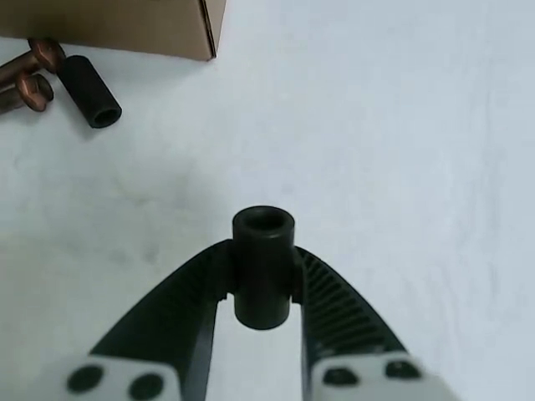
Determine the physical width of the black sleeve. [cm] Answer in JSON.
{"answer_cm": 2.1}
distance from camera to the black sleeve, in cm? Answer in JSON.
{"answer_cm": 12.3}
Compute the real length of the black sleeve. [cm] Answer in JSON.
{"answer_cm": 4.4}
